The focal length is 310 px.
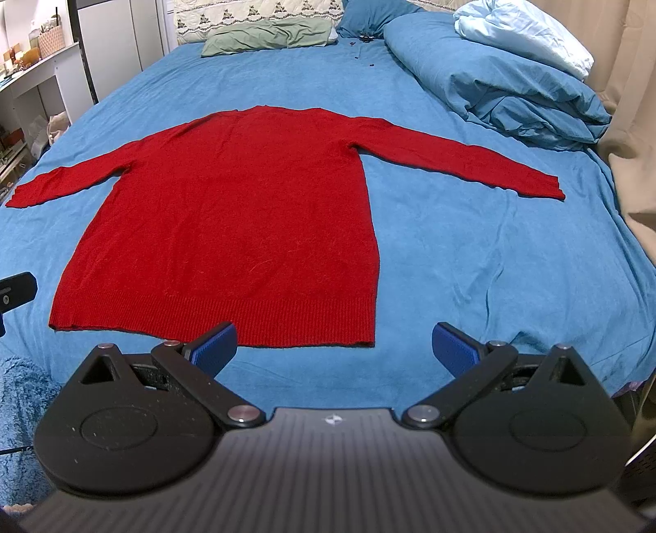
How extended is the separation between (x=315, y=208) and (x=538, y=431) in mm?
399

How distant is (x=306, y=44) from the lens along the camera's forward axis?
129.9 cm

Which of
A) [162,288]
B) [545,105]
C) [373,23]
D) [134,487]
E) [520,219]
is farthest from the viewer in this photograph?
[373,23]

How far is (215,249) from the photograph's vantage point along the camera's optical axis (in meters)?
0.360

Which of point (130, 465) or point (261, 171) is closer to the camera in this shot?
point (130, 465)

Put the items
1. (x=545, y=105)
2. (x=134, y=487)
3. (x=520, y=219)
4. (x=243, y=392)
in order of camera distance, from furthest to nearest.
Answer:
(x=545, y=105), (x=520, y=219), (x=243, y=392), (x=134, y=487)

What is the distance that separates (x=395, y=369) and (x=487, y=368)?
21.0 centimetres

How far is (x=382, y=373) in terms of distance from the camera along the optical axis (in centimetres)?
26.8

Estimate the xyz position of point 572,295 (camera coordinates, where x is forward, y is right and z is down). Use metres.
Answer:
(0.322, 0.324, 0.046)

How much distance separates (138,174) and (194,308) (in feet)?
1.244

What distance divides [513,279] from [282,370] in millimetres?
299

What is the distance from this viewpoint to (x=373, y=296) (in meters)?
0.319

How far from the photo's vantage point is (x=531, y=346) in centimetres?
27.7

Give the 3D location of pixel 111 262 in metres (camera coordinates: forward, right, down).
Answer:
(0.345, -0.309, 0.001)

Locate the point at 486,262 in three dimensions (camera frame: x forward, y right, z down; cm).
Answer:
(37.0, 20.1, 0.1)

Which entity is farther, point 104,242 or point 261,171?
point 261,171

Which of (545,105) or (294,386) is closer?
(294,386)

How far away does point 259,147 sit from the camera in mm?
558

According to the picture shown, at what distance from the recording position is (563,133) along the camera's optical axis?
55.3 centimetres

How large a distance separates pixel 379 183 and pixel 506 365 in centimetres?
43.5

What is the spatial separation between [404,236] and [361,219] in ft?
0.203

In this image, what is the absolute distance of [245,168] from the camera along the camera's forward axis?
0.499 meters

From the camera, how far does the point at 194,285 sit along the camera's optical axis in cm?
32.4
